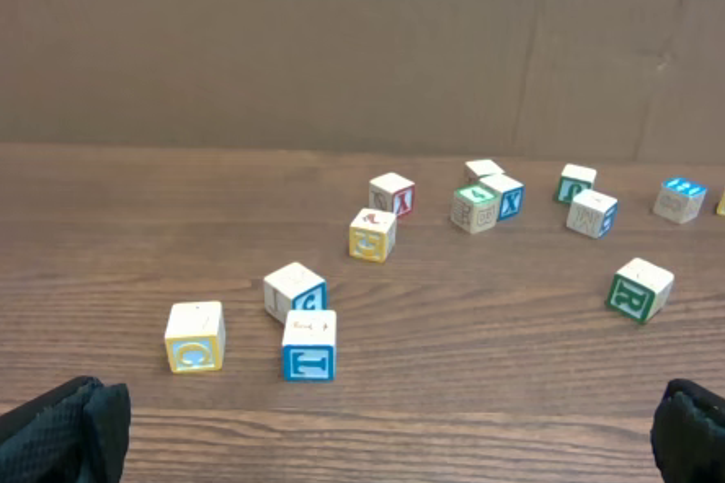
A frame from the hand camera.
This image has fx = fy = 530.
Looking down the gripper's axis, how far ahead of the tips is the pale wooden cube at (294, 288)? Report lengths in inches.
8.7
Tell me the sideways distance I'd have to cover to line up with the pale wooden cube at (294, 288). Report lengths in inches.
left by 2.0
How far should I advance the hand so its fingertips are level with the small wooden cube at (309, 340)? Report lengths in inches.
6.8
which way to nudge the arm for the small wooden cube at (309, 340), left or right
left
